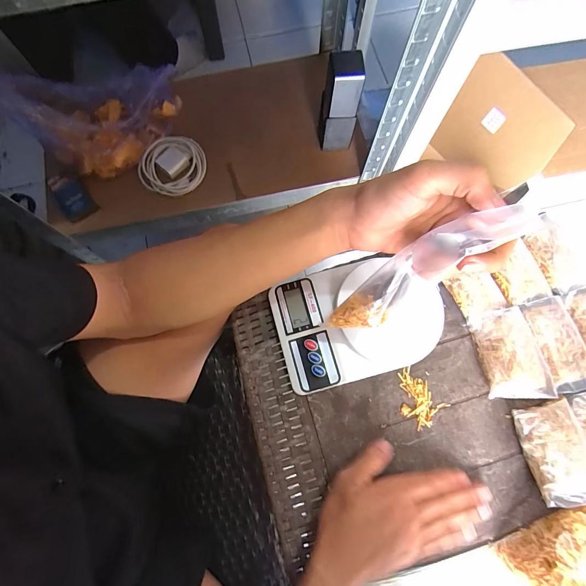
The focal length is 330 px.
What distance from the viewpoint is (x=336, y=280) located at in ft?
1.246

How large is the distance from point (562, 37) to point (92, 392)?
26.14 inches

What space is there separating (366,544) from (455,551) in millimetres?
108

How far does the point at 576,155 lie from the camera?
70.6 centimetres

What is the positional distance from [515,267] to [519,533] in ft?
0.906

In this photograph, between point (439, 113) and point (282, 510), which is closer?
point (282, 510)

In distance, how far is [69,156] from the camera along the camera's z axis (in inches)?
22.17

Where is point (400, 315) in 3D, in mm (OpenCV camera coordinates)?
(119, 25, 364)

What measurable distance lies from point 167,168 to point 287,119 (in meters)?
0.279

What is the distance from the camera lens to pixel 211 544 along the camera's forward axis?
454 millimetres

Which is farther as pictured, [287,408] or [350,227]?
[287,408]

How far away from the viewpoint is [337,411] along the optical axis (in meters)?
0.368

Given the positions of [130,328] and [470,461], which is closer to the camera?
[130,328]

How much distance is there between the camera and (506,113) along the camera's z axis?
0.590 meters

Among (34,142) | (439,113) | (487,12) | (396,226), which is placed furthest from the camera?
(34,142)

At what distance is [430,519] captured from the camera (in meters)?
0.321

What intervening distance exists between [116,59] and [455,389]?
138.3 centimetres

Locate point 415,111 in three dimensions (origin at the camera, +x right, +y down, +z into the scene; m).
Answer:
(0.173, -0.258, 0.469)

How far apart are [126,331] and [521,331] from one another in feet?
1.369

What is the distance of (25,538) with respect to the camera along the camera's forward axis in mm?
221

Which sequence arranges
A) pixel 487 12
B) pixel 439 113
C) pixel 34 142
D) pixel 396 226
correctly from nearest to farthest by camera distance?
1. pixel 396 226
2. pixel 487 12
3. pixel 439 113
4. pixel 34 142

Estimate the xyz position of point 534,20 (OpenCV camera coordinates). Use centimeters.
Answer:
(24.5, -27.7, 33.6)

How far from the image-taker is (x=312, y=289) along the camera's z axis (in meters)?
0.385
